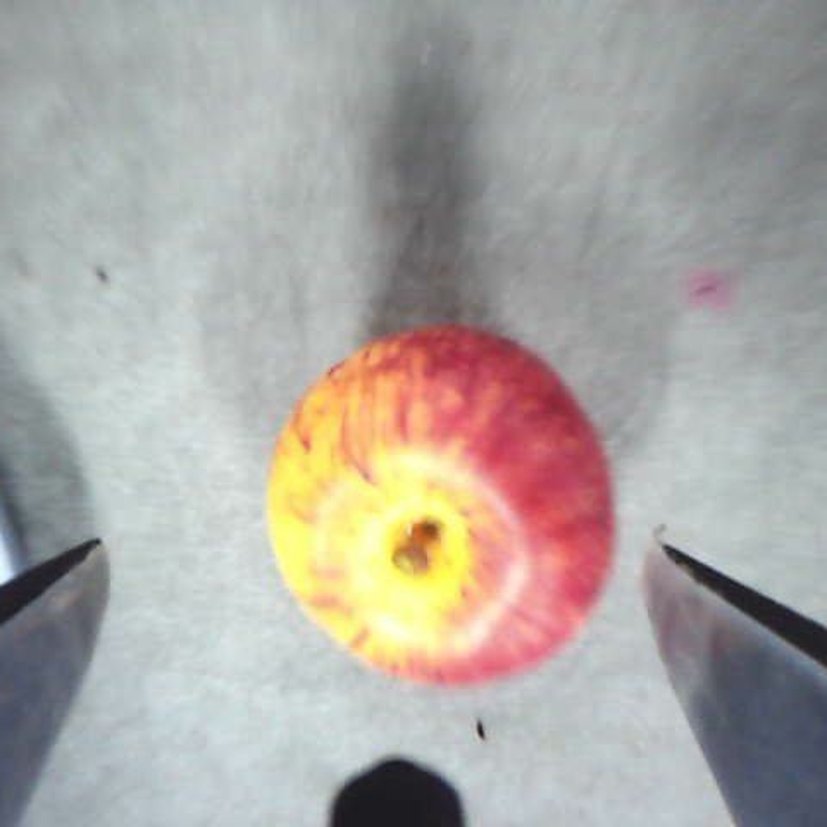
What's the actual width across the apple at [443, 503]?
6.8 centimetres

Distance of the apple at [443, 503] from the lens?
14.7 centimetres

